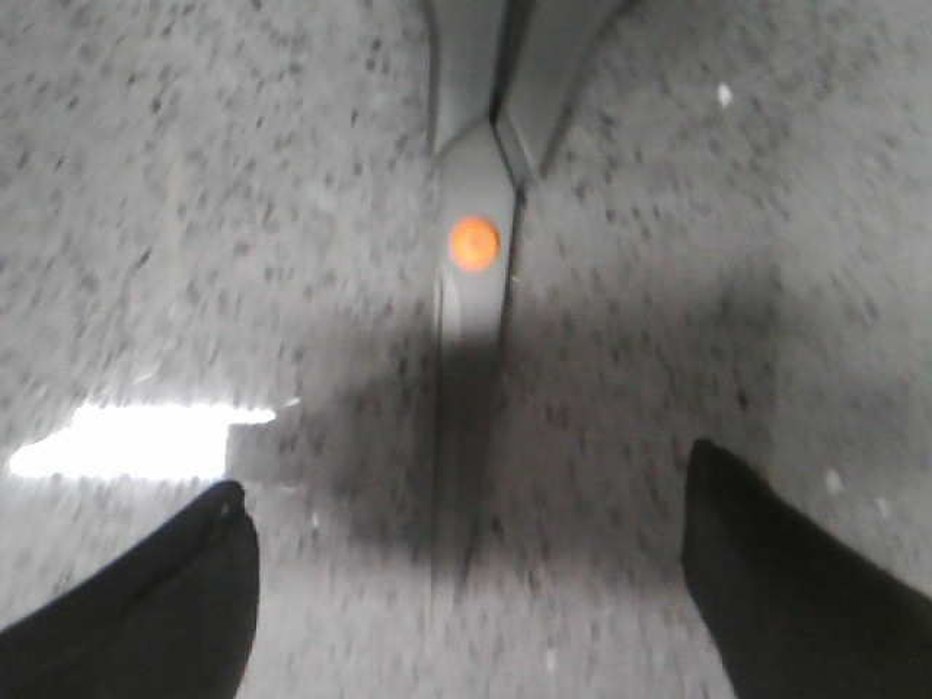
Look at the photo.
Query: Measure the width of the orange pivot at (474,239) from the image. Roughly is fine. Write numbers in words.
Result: ten millimetres
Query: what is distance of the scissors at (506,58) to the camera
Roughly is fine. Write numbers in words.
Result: one hundred forty-two millimetres
